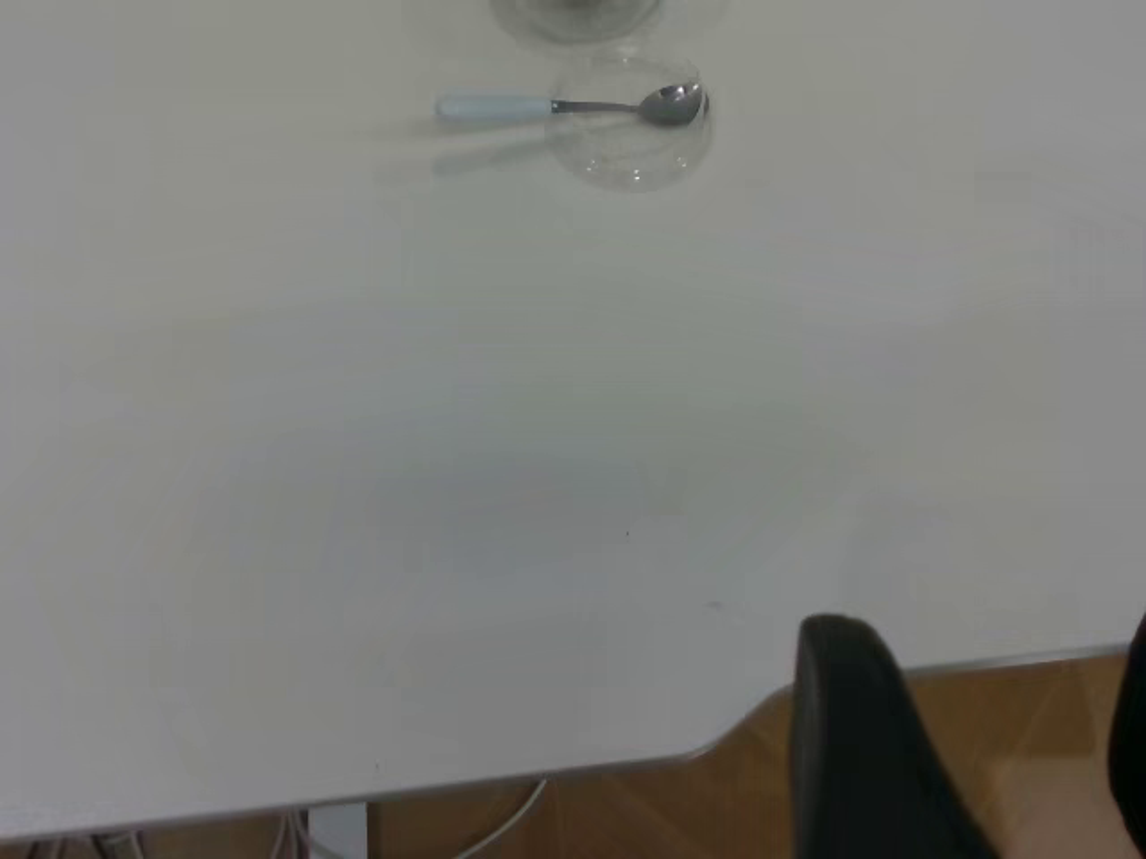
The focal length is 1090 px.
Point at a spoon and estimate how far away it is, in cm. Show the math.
Position in the image: (674, 106)
Opposite edges: (439, 117), (702, 103)
Span in pixels = √((702 - 439)² + (117 - 103)²) = 263 px
Actual span ≈ 14.0 cm
Distance from the camera = focal length · actual span / span in pixels = 1090 · 14.0 / 263 = 58.0 cm
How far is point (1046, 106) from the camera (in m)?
0.59
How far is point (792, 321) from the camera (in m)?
0.54
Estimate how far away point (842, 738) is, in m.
0.10
